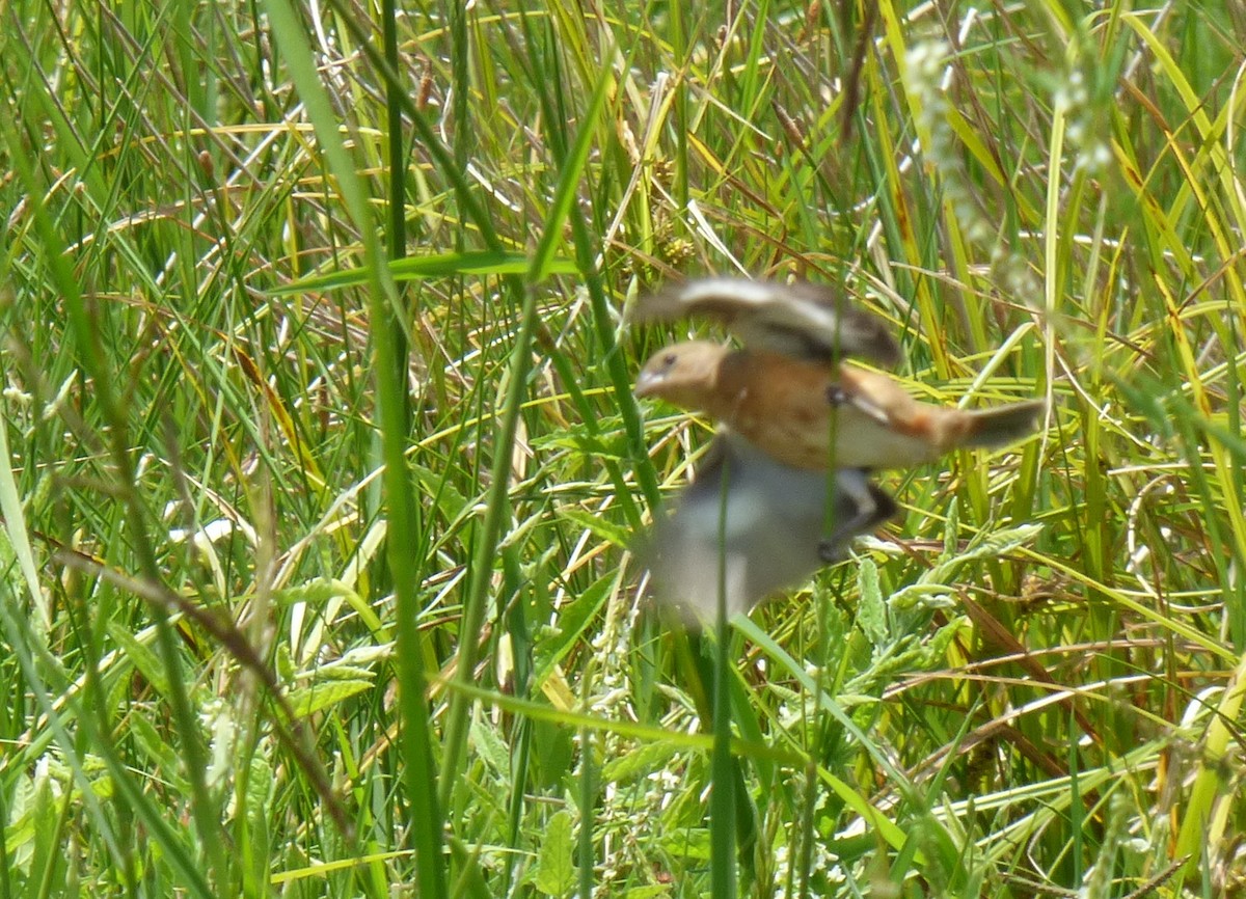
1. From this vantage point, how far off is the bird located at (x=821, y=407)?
around 61.6 cm
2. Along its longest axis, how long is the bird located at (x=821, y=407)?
around 10.0 cm
